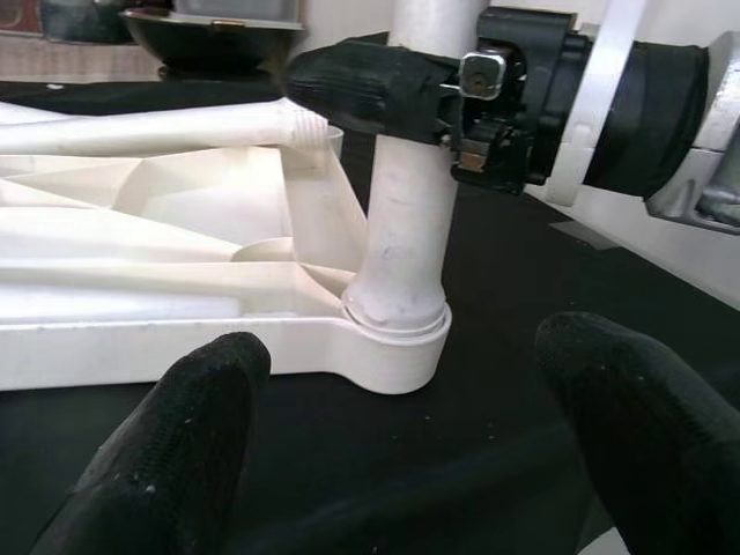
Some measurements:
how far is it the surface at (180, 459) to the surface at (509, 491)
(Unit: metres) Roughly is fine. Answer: 0.19 meters.
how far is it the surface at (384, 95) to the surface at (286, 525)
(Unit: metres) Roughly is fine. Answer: 0.16 meters.
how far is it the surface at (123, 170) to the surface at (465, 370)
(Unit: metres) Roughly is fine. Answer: 0.30 meters.
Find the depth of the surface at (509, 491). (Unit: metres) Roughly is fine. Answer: 0.22 meters.
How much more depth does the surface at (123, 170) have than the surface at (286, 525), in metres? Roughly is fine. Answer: 0.18 meters.
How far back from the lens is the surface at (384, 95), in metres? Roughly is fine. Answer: 0.16 meters.
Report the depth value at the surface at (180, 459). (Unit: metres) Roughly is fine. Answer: 0.06 meters.
